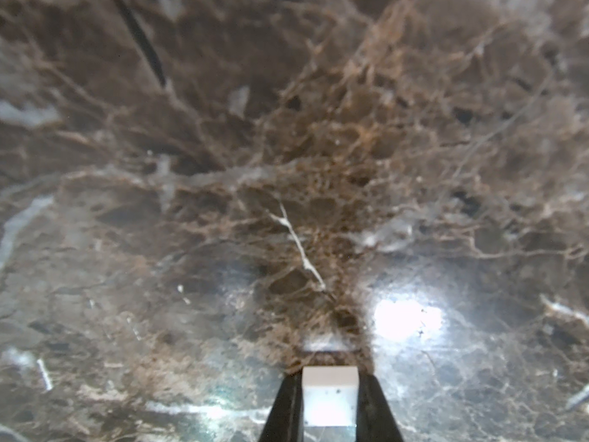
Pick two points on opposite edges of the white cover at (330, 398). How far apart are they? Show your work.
Physical size ~ 1.8 cm
Edges: (330, 366), (330, 426)
Size in pixels = 426 - 366 = 60 px
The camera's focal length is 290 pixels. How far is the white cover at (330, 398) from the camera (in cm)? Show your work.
Distance from the camera = focal length * physical size / size in pixels = 290 * 1.8 / 60 = 8.7 cm
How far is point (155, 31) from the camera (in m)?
0.059
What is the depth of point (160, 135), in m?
0.066
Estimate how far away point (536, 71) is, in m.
0.063
